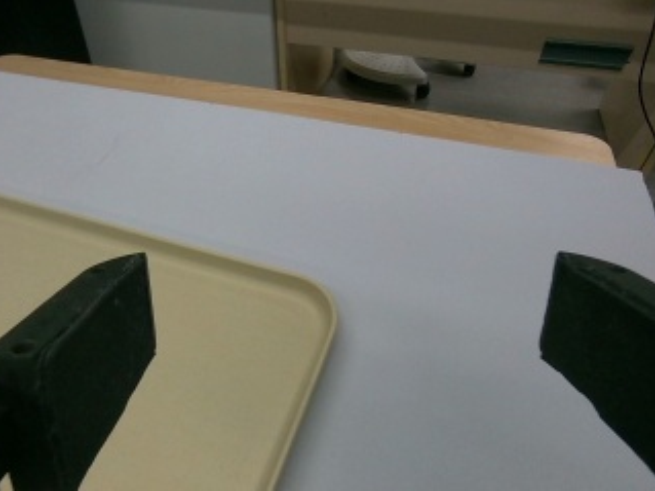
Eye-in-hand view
1. Depth-wise, the surface at (467, 173) or the surface at (567, 385): which comes first?
[a] the surface at (467, 173)
[b] the surface at (567, 385)
[b]
2. distance from camera to the surface at (134, 171)?
[a] 21.0 centimetres
[b] 36.6 centimetres
[b]
3. is the surface at (522, 218) more distant from the lens than the surface at (152, 52)
[a] Yes
[b] No
[b]
4. Is the separation between the surface at (81, 56) and the camera under 200 centimetres?
[a] Yes
[b] No
[a]
5. Under 47 centimetres from the camera, the surface at (261, 346)?
[a] No
[b] Yes
[b]
6. How far is the surface at (81, 56) from the surface at (467, 173)?
[a] 91.3 centimetres
[b] 53.8 centimetres
[c] 31.6 centimetres
[d] 155.1 centimetres
[d]
